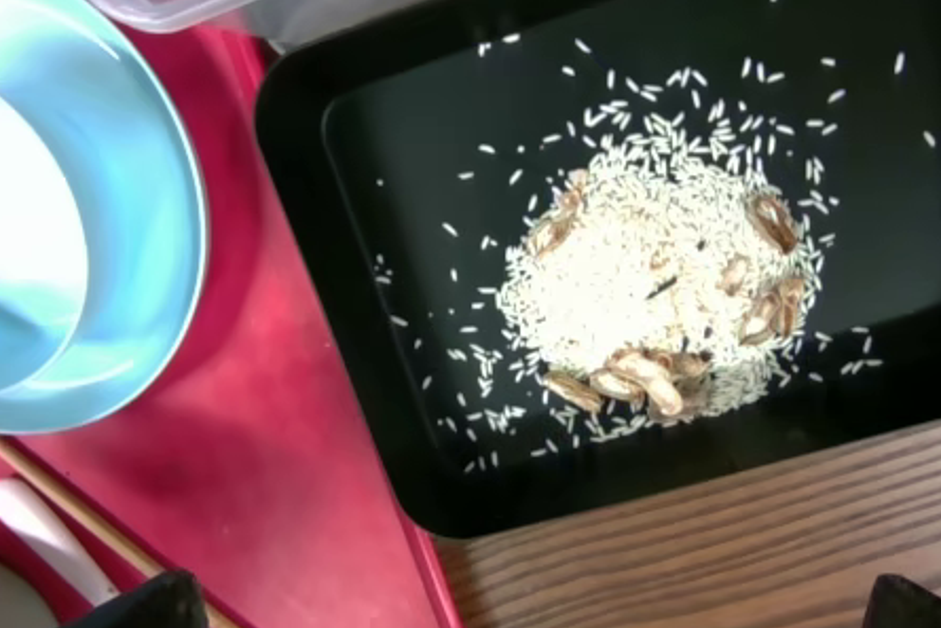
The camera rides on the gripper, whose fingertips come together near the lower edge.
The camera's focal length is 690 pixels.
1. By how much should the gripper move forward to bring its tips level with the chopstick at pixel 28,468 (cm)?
Roughly 18.4cm ahead of the tips.
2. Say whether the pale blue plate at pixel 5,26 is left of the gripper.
Yep
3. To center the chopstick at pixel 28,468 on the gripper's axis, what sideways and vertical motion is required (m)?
The sideways and vertical offset from the gripper's axis to the chopstick at pixel 28,468 is 0.229m left and 0.103m down.
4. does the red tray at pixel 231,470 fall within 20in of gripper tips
Yep
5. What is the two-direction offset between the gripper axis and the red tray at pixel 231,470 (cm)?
The alignment correction needed for the red tray at pixel 231,470 in the tool frame is 13.7cm left and 10.4cm down.
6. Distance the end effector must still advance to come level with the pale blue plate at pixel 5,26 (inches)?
Roughly 8.1in.
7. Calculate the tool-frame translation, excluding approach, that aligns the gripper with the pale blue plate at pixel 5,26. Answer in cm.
In gripper coordinates, pointing the fingers straight at the pale blue plate at pixel 5,26 calls for a shift of 19.6cm left and 7.7cm up.
